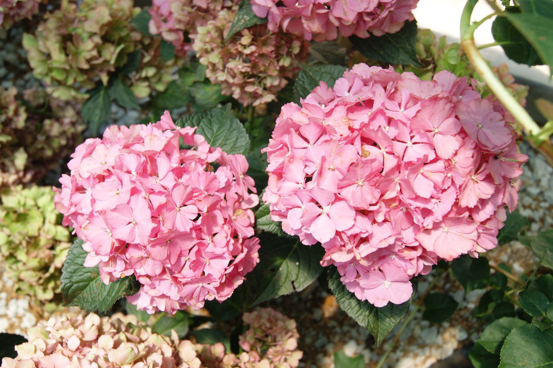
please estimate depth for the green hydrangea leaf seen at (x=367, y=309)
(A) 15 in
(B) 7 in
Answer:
A
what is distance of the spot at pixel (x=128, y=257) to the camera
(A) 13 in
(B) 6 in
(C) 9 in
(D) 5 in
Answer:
A
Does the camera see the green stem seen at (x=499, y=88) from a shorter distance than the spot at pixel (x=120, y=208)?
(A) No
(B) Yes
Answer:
B
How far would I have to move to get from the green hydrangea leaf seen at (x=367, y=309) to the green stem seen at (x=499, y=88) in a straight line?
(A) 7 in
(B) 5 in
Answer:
A
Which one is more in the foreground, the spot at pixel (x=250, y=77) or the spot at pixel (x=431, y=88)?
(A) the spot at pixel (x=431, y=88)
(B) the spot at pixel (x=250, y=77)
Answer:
A
